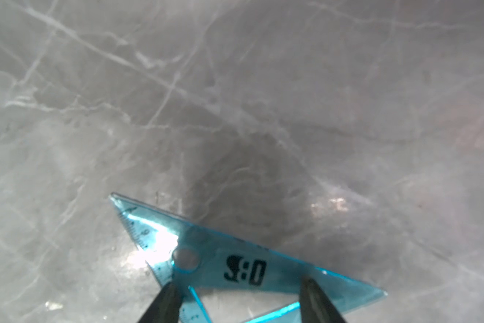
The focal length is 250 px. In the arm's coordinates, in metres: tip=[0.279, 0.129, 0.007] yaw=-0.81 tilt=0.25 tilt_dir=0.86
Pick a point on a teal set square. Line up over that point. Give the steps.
Teal set square: pixel (243, 265)
Where the gripper would land: (235, 290)
Offset right in the image ≈ 0.004 m
Offset up in the image ≈ 0.010 m
Image right, in the arm's axes = (cos(yaw), sin(yaw)) = (cos(-0.81), sin(-0.81)) = (0.689, -0.724)
Image up, in the arm's axes = (-sin(yaw), cos(yaw)) = (0.724, 0.689)
Move = offset right × image right + offset up × image up = 0.004 × (0.689, -0.724) + 0.010 × (0.724, 0.689) = (0.010, 0.004) m
Target = tip + move = (0.279, 0.129) + (0.010, 0.004) = (0.289, 0.133) m
Distance to move = √(0.010² + 0.004²) = 0.011 m
Already lined up (within 0.02 m)? 0.011 < 0.02, so yes
